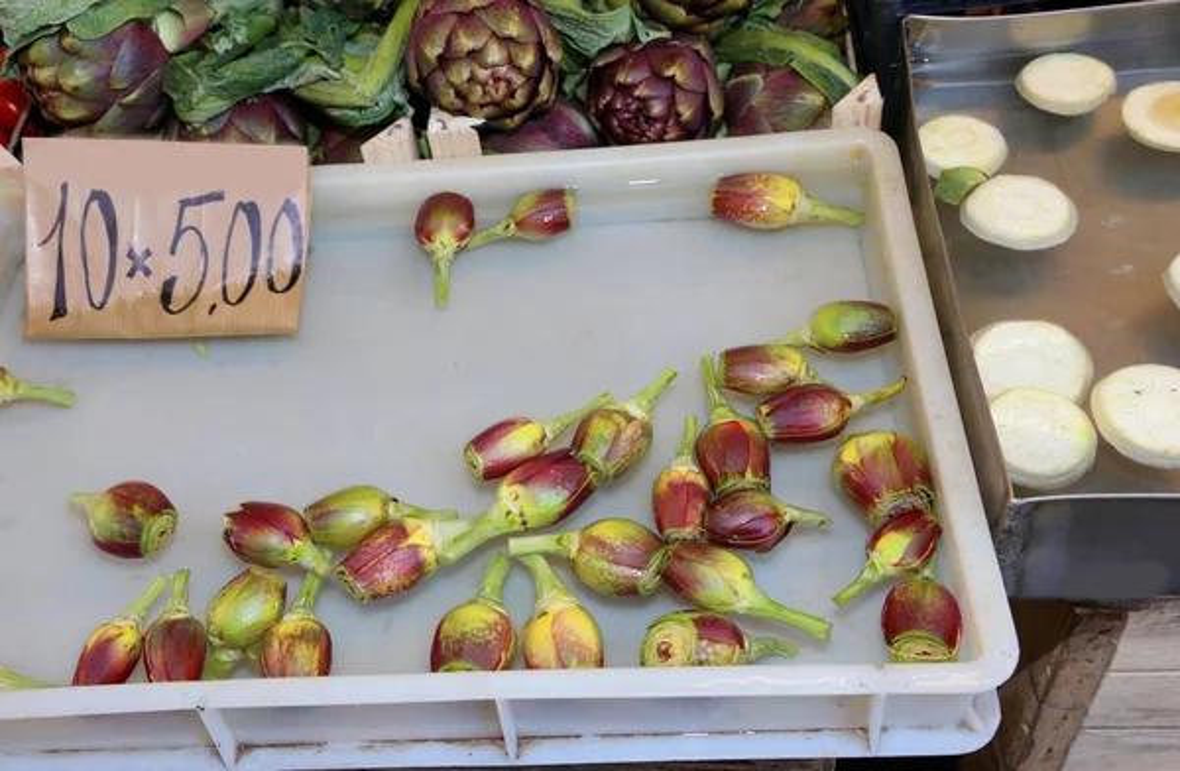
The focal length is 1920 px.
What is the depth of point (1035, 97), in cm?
120.0
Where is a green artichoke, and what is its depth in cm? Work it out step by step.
Location: (99, 79)
Edge pixels: (24, 75), (162, 83)
Size in the image = √((162 - 24)² + (83 - 75)²) = 138 px
Real size ≈ 8.6 cm
Depth = focal length · real size / size in the image = 1920 · 8.6 / 138 = 119.7 cm
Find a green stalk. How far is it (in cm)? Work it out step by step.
Location: (785, 616)
Edge pixels: (746, 602), (830, 632)
Size in the image = √((830 - 746)² + (632 - 602)²) = 89 px
Real size ≈ 4.7 cm
Depth = focal length · real size / size in the image = 1920 · 4.7 / 89 = 101.4 cm
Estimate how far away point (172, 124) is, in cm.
125.6
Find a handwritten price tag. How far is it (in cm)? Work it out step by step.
Location: (164, 238)
Edge pixels: (26, 238), (307, 238)
Size in the image = 307 - 26 = 281 px
Real size ≈ 17.2 cm
Depth = focal length · real size / size in the image = 1920 · 17.2 / 281 = 117.5 cm
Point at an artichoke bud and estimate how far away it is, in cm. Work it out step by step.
Location: (728, 587)
Edge pixels: (663, 553), (828, 634)
Size in the image = √((828 - 663)² + (634 - 553)²) = 184 px
Real size ≈ 9.6 cm
Depth = focal length · real size / size in the image = 1920 · 9.6 / 184 = 100.2 cm
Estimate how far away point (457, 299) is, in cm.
120.2
